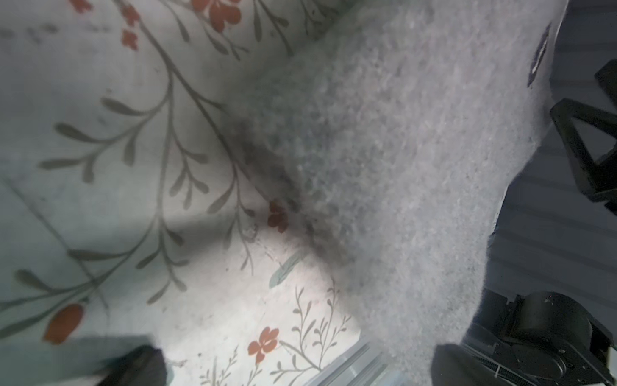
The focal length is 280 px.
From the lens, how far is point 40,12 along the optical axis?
5.4 cm

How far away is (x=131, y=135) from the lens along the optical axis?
0.07m

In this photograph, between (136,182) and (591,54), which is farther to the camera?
(591,54)

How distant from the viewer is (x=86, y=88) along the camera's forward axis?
0.205 feet

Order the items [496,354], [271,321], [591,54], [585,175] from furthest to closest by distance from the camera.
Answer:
[591,54] > [496,354] > [585,175] > [271,321]

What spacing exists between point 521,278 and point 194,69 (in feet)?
2.35

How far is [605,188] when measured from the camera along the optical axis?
9.85 inches

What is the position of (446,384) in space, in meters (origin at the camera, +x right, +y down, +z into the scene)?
(0.041, 0.054, 0.088)

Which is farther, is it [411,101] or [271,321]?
[271,321]

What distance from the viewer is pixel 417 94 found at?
8.9 cm

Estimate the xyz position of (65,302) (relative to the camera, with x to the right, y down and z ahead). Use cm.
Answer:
(-6.3, 2.6, 7.0)

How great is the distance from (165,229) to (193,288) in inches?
0.99

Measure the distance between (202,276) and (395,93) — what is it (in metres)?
0.08

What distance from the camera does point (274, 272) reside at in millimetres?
128

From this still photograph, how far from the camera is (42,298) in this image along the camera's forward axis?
6.6 cm

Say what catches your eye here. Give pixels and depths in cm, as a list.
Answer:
- grey scarf [395,141]: 8.6 cm

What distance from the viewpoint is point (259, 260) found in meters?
0.12
